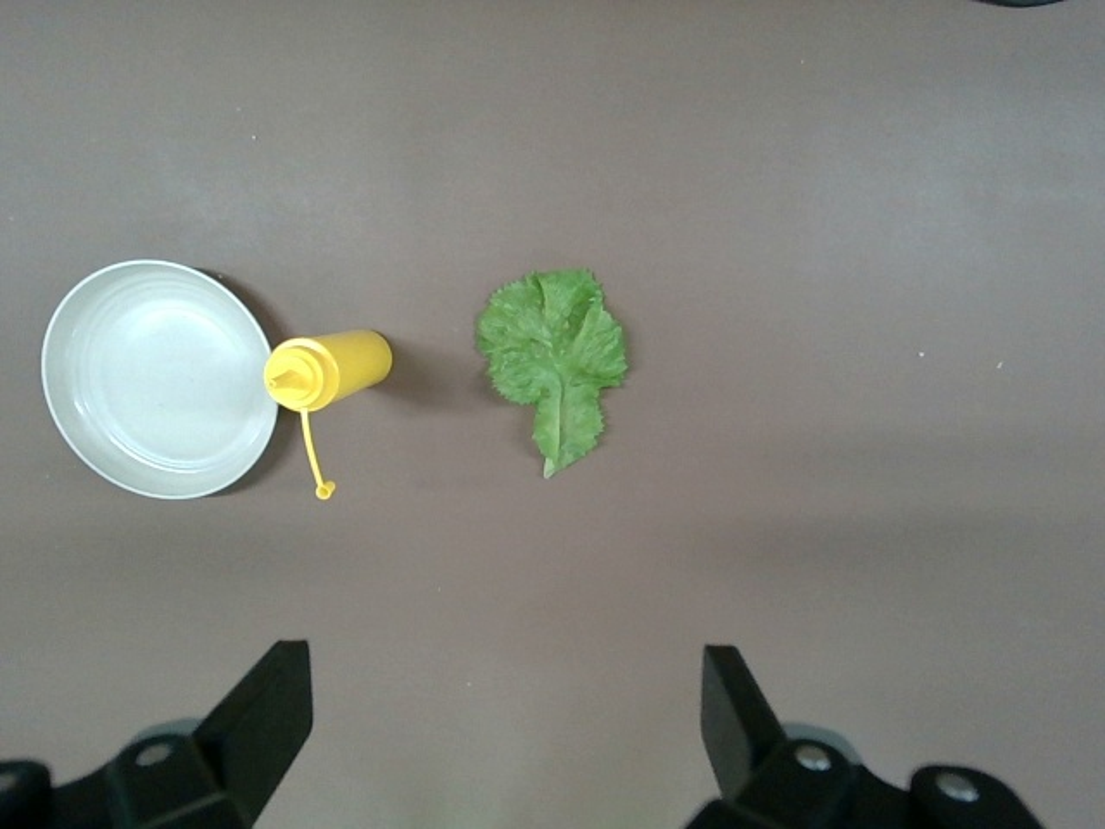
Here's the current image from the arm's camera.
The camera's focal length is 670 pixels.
> The green lettuce leaf seen at 549,341: how wide? Roughly is fine.
11cm.
> Does the green lettuce leaf seen at 549,341 or the yellow squeeze bottle seen at 313,372 sit farther from the camera?
The green lettuce leaf.
